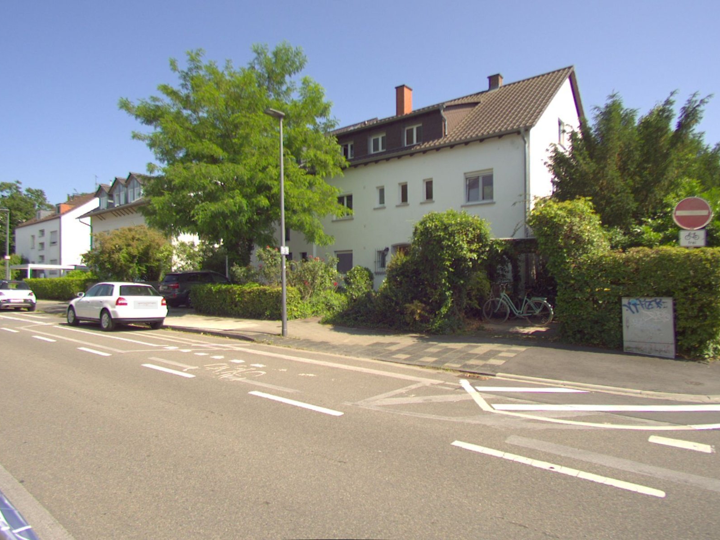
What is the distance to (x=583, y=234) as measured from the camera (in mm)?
9146

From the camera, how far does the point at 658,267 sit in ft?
27.8

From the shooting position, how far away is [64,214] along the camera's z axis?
4579 cm

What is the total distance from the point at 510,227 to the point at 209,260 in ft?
64.4

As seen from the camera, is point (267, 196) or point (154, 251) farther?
point (154, 251)

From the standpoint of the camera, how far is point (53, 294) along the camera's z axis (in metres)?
29.1

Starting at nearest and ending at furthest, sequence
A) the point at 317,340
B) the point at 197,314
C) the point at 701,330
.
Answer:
1. the point at 701,330
2. the point at 317,340
3. the point at 197,314

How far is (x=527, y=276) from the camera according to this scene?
52.8 ft

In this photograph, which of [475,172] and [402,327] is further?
[475,172]

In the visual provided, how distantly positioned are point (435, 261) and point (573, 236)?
3.34 m

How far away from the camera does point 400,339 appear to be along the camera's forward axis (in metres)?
11.6

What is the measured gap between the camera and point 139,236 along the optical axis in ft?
86.1

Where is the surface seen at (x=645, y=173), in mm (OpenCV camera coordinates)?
(7325, -2397, 11859)

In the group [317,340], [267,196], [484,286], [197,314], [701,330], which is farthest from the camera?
[197,314]

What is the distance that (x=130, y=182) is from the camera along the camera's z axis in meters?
34.6

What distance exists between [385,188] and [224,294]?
8.17 meters

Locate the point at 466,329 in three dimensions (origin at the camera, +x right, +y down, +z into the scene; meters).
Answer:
(2.74, 1.50, 11.74)

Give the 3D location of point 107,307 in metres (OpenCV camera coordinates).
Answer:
(-7.30, 1.04, 12.66)

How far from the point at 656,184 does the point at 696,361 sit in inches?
196

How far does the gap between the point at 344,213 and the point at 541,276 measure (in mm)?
7769

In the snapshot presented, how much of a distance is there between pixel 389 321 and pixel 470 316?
7.51 ft

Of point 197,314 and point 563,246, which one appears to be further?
point 197,314

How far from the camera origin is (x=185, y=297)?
2029 centimetres
